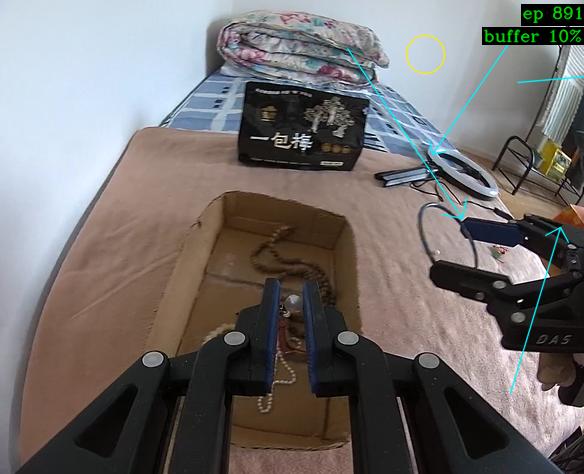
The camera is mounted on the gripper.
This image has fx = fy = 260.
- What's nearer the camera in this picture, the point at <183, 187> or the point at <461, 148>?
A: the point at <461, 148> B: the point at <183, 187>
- B
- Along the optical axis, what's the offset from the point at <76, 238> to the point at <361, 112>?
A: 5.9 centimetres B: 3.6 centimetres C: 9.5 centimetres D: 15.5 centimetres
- D
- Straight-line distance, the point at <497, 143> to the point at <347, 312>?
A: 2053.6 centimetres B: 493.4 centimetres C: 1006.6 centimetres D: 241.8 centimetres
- D
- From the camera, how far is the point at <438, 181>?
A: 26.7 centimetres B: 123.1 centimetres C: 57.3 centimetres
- C
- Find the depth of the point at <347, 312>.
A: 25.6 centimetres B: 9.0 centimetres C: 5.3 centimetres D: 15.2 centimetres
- A
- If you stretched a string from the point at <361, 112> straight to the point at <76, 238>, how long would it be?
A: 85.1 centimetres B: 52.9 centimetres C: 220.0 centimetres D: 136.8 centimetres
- B
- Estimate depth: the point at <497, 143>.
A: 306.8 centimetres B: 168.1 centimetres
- B
